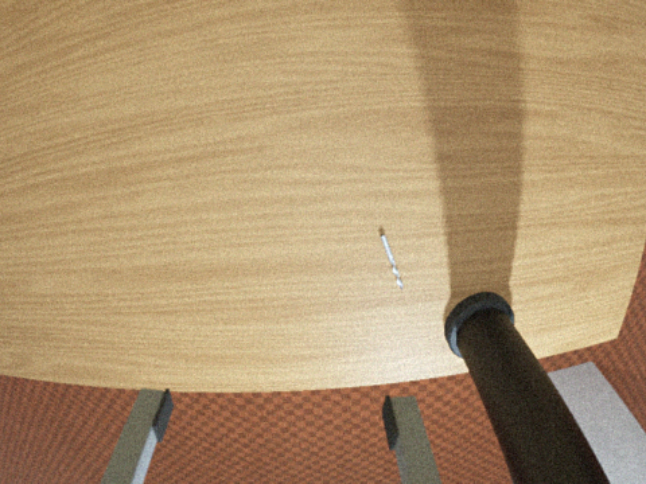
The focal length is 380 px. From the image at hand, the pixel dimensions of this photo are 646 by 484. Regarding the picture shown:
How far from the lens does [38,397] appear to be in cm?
157.5

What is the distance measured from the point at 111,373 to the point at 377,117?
1.587 ft

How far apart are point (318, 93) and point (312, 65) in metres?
0.027

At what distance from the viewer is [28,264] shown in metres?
0.390

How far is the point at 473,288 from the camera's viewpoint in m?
0.416

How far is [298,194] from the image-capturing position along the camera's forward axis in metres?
0.368

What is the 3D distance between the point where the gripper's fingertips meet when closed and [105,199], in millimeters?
334

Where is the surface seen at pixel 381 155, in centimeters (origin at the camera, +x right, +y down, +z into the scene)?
(5.7, -8.3, 35.5)

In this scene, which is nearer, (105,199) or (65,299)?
(105,199)

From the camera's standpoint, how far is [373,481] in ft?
5.971

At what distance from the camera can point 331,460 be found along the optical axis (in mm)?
1718

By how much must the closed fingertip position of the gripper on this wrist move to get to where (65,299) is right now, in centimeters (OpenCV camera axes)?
(-32.0, 1.4, 27.7)

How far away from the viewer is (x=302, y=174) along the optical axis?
36.1 cm

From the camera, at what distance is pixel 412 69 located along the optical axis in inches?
12.73

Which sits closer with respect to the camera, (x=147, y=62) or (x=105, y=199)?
(x=147, y=62)

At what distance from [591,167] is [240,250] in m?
0.416

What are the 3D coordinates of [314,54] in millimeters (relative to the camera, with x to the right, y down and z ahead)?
(-6, -171, 316)

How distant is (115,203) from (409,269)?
12.96 inches

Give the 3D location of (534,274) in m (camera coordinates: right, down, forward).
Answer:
(0.260, 0.040, 0.413)

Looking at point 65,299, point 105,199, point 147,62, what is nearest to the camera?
point 147,62

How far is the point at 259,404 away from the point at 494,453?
4.540 ft

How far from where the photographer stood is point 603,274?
0.418m

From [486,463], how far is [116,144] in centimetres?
234.5

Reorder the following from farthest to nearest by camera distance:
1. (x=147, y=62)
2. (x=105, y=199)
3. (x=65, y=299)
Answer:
(x=65, y=299)
(x=105, y=199)
(x=147, y=62)
